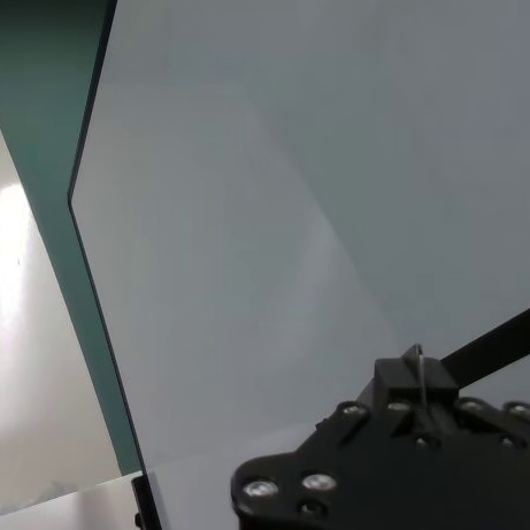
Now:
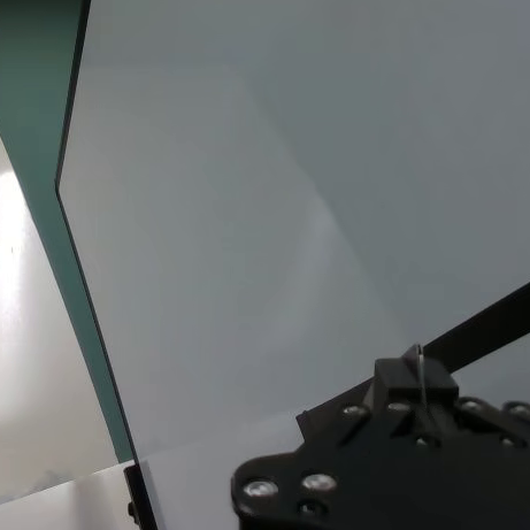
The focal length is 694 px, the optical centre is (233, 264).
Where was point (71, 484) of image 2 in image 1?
[77, 495]
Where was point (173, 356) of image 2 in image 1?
[187, 366]
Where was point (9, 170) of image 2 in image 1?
[17, 183]
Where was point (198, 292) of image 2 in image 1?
[216, 301]
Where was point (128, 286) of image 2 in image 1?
[141, 297]
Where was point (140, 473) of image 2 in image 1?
[148, 483]
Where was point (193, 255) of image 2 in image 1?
[212, 265]
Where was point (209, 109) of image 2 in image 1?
[233, 123]
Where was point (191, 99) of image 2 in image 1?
[214, 113]
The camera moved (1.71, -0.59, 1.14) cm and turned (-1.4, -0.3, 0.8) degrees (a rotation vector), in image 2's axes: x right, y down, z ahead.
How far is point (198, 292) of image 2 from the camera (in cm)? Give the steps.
Match in image 1: (216, 301)
Lens distortion: small
Without the rotation = (216, 301) rotated by (1.4, 0.3, -0.8) degrees = (220, 284)
Disparity in x = 220 - 198 = 22 px
Pixels from centre = 220 - 233 = -13 px
Depth = (focal length * move right - pixels from centre * move ahead) / disparity = (694 * 1.71 - (-13) * 1.14) / 22 = (1186.74 - (-14.82)) / 22 = 1201.56 / 22 = 54.6 cm
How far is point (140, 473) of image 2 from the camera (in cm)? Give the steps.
Match in image 1: (148, 483)
Lens distortion: small
Without the rotation = (148, 483) rotated by (1.4, 0.3, -0.8) degrees = (155, 465)
Disparity in x = 155 - 140 = 15 px
Pixels from centre = 155 - 233 = -78 px
Depth = (focal length * move right - pixels from centre * move ahead) / disparity = (694 * 1.71 - (-78) * 1.14) / 15 = (1186.74 - (-88.92)) / 15 = 1275.66 / 15 = 85.0 cm
